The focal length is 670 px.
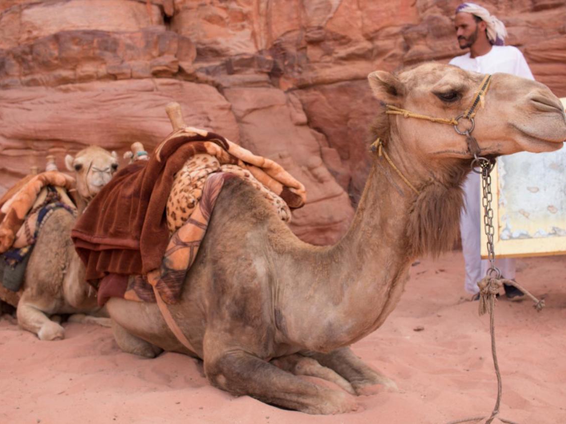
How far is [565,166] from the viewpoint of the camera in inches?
216

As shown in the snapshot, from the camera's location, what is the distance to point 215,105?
836 cm

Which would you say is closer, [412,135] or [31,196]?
[412,135]

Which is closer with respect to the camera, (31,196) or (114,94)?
(31,196)

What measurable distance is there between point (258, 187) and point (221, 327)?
3.02ft

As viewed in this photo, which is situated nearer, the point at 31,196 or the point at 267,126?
the point at 31,196

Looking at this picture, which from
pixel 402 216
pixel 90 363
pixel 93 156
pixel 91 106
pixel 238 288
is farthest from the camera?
pixel 91 106

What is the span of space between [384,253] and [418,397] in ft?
3.05

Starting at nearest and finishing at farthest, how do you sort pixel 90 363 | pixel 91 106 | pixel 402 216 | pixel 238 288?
pixel 402 216, pixel 238 288, pixel 90 363, pixel 91 106

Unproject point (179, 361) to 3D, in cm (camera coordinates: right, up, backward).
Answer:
(-64, -93, -415)

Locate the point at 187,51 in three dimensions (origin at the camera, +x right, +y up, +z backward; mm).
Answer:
(-1241, 2092, -8745)

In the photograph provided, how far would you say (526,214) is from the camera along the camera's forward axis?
541 cm

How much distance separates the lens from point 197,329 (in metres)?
3.80

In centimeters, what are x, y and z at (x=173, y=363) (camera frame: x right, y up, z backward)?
(-68, -94, -413)

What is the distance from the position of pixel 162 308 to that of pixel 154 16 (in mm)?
6655

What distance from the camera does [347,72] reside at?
31.0ft

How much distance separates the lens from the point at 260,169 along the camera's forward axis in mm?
4305

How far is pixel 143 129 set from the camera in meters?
7.76

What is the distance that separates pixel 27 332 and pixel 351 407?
3.23 meters

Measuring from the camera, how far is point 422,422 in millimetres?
3035

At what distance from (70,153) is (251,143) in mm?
2260

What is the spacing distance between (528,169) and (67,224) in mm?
3920

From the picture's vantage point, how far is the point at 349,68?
944 centimetres
